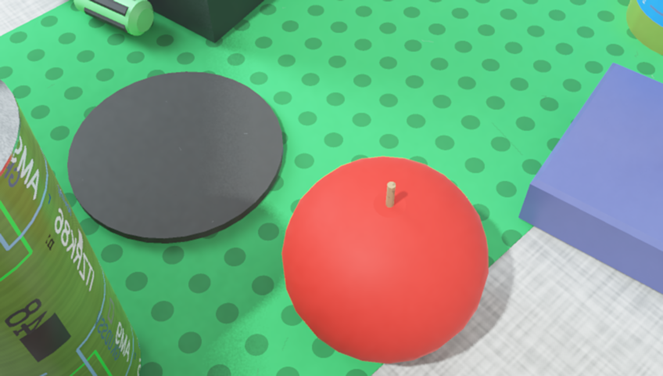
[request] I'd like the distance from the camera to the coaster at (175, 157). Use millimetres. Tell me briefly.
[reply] About 320 mm from the camera.
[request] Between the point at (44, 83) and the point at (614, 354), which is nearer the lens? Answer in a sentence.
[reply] That's the point at (614, 354).
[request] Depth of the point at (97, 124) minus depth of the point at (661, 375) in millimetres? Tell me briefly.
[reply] About 67 mm further away.
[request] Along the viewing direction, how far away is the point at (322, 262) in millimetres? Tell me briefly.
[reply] 228 mm.
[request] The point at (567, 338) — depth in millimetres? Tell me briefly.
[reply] About 273 mm from the camera.
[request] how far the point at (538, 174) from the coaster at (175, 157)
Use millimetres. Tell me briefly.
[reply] Straight line: 152 mm.
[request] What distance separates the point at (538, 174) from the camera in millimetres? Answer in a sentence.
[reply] That's 285 mm.
